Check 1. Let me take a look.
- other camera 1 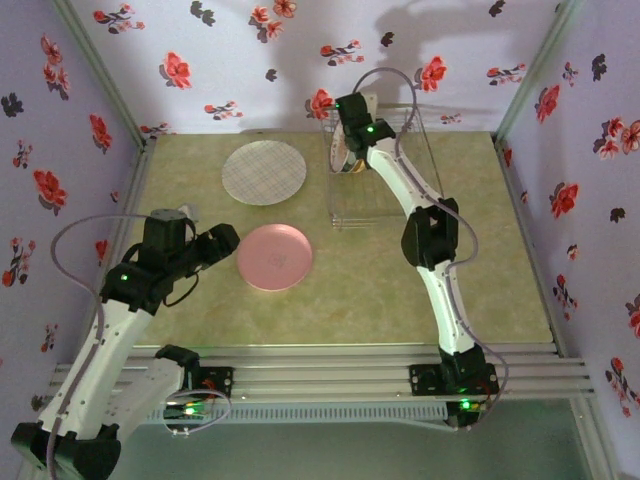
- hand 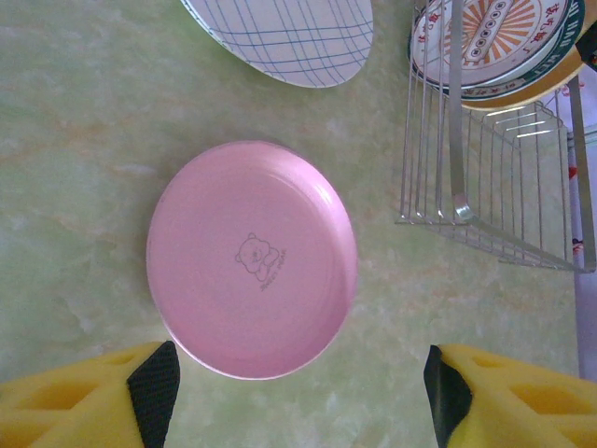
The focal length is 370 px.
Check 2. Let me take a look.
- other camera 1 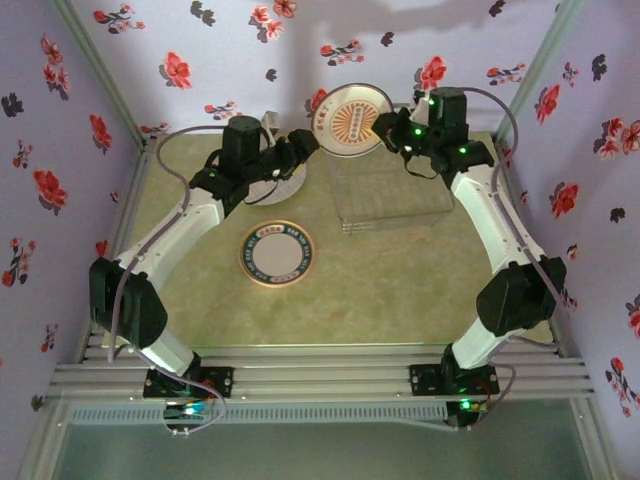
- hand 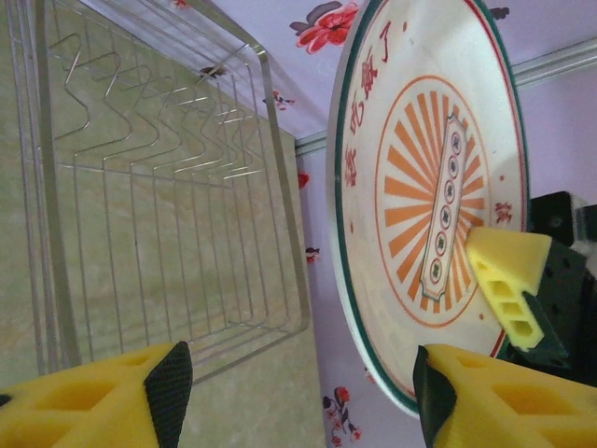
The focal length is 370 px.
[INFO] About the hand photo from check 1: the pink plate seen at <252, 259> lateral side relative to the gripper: left
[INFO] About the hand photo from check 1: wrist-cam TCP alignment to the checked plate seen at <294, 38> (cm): left 1.2, then up 5.5
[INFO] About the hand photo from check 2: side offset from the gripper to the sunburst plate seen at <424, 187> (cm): right 5.2
